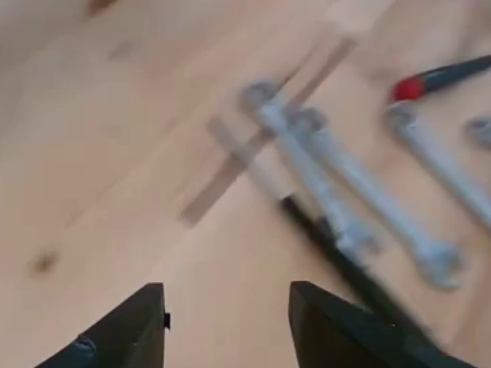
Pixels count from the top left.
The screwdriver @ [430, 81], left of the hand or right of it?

Right.

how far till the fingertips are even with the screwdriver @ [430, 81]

19.6 cm.

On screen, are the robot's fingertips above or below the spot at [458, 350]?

Above.

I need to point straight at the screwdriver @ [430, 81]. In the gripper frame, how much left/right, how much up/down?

Right by 14.8 cm, up by 5.1 cm.

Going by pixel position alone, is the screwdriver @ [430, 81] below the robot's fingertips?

No.

